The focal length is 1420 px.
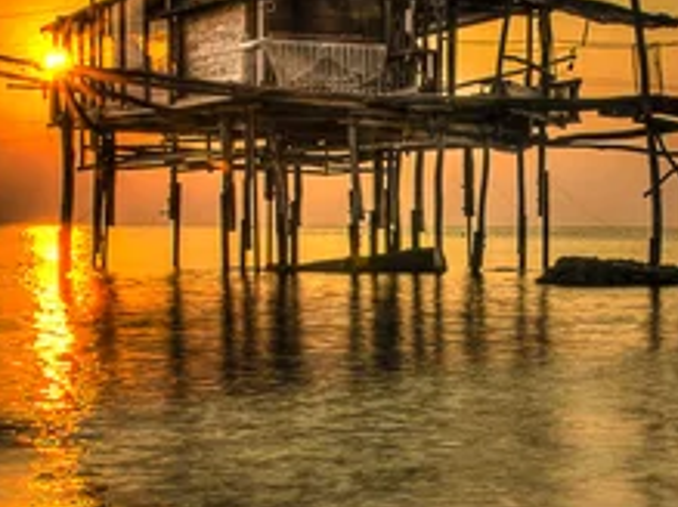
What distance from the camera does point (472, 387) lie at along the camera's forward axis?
15.1 metres

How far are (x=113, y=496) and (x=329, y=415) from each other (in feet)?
12.9

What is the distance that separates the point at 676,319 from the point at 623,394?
35.5 feet

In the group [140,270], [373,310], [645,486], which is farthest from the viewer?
[140,270]

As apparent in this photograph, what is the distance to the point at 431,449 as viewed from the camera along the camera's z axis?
11.2m

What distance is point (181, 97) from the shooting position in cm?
3068

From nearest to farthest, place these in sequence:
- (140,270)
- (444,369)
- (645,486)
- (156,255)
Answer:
(645,486)
(444,369)
(140,270)
(156,255)

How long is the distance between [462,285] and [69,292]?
1014cm

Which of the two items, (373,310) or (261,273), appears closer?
(373,310)

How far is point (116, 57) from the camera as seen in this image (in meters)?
31.4

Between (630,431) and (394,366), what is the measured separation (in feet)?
18.3

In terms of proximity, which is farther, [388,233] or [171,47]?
[388,233]

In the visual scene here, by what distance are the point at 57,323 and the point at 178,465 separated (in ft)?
52.0

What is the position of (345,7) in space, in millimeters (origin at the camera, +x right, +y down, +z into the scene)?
(156, -4878, 28828)

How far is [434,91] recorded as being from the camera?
29.3m

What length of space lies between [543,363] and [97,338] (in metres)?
7.87

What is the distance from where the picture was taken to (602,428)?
12167mm

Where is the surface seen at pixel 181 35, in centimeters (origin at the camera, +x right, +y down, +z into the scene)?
(-314, -438, 2956)

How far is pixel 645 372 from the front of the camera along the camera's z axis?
16501 mm

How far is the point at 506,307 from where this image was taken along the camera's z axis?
27338 mm

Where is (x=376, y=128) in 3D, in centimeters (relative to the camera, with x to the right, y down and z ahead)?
(88, -289, 3331)

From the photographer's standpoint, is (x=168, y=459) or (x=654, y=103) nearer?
(x=168, y=459)

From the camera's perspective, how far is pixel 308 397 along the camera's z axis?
14527 mm
